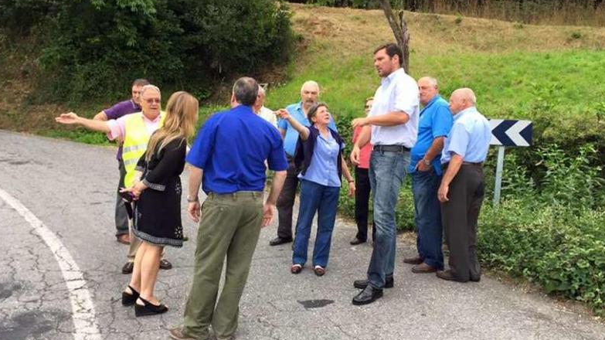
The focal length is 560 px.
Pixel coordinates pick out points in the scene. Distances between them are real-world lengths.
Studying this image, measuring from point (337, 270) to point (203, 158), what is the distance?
7.63 ft

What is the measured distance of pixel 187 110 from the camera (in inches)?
175

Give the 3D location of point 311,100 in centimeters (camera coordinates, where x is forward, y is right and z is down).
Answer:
(617, 10, -76)

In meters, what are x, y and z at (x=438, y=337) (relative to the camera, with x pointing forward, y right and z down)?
(4.28, 1.03, 1.27)

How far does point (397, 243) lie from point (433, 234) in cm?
101

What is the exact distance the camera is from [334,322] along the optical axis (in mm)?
4507

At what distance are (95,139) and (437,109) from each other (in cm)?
1173

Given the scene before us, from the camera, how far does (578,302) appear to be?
16.2 ft

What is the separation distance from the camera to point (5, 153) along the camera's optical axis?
12317mm

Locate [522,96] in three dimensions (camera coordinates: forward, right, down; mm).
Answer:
(12709, 4973, -1649)

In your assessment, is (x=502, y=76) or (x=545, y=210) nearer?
(x=545, y=210)

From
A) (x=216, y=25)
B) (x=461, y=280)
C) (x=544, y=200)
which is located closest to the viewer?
(x=461, y=280)

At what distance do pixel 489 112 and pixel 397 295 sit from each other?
5609mm

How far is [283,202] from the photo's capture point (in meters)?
6.76

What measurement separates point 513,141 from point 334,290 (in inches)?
120

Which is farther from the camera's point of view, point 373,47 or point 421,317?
point 373,47

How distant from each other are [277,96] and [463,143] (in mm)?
12115

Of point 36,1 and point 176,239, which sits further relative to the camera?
point 36,1

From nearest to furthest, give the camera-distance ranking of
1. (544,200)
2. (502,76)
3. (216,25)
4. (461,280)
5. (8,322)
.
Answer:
(8,322)
(461,280)
(544,200)
(502,76)
(216,25)

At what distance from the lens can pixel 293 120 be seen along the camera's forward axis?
538 cm

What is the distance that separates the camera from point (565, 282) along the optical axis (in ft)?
16.5

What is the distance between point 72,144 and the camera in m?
14.3

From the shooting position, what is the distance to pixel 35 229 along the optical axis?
6882 millimetres
